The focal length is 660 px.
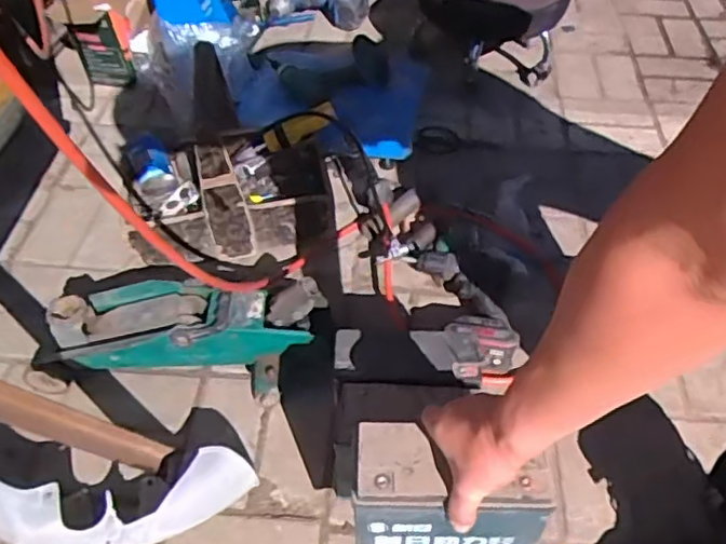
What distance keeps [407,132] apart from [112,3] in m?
0.647

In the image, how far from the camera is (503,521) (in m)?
0.596

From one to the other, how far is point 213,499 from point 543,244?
0.684 m

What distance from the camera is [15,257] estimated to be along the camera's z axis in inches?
43.94

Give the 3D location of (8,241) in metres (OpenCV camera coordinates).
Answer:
(-0.610, -0.053, 1.125)

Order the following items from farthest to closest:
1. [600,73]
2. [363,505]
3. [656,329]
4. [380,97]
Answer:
1. [600,73]
2. [380,97]
3. [363,505]
4. [656,329]

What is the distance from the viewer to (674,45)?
5.143 feet

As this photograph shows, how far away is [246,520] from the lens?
32.62 inches

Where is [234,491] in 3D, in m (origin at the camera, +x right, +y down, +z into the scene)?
(-0.157, 0.269, 0.802)

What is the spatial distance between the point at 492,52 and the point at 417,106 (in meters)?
0.263

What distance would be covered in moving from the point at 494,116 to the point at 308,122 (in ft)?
1.461

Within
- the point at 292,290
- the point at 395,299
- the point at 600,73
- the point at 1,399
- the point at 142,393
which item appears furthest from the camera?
the point at 600,73

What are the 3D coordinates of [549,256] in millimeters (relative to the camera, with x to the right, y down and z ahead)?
(317, -27, 1113)

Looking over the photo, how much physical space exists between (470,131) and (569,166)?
21.5 cm

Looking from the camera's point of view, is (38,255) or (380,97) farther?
(380,97)

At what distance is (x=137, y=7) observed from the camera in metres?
1.281

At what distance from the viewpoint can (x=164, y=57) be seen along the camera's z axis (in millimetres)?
1299

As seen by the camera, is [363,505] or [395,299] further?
[395,299]

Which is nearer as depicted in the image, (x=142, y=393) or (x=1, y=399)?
(x=1, y=399)

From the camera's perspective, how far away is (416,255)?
109.1 centimetres

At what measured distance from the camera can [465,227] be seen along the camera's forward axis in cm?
113.9

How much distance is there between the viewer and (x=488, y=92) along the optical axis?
1.435 metres

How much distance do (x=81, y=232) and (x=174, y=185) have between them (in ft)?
0.603
